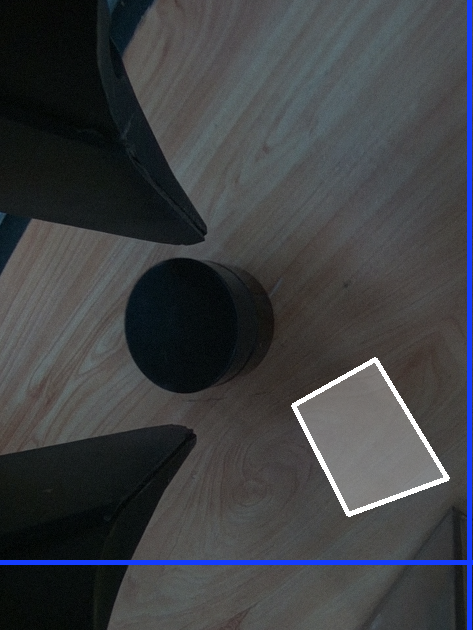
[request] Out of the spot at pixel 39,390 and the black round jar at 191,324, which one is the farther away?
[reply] The spot at pixel 39,390 is deeper.
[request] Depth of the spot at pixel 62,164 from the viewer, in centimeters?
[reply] I'd estimate 8.4 centimetres.
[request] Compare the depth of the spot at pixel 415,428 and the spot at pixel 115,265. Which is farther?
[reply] The spot at pixel 115,265 is the farther one.
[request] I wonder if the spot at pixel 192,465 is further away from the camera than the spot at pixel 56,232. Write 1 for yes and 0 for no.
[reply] 0
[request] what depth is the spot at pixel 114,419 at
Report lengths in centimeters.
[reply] Its depth is about 19.3 centimetres.
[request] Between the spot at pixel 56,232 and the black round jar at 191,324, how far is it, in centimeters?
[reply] The distance is about 10.7 centimetres.
